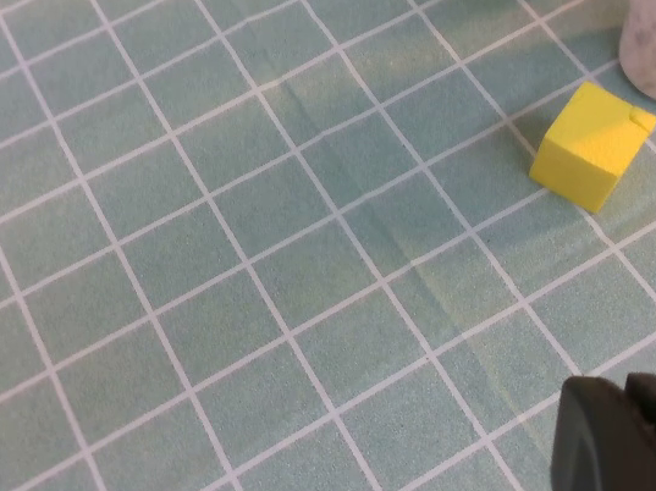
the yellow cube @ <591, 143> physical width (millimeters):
35
